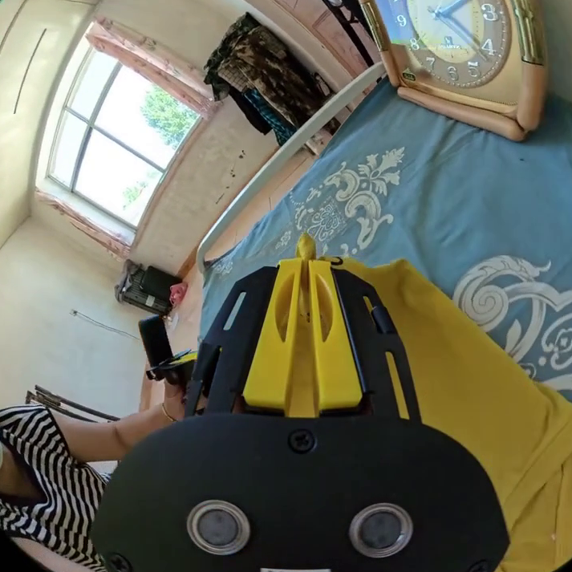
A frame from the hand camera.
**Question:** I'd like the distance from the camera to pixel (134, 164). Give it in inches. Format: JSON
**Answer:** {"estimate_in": 97.4}

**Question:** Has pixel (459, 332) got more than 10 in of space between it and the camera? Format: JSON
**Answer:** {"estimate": false}

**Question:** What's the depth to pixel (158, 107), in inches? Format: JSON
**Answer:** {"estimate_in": 76.5}

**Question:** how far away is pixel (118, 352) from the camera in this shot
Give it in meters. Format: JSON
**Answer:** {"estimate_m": 2.967}

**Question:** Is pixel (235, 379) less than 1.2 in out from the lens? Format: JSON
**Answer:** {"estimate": false}

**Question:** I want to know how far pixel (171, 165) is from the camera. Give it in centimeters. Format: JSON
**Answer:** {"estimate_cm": 240.7}

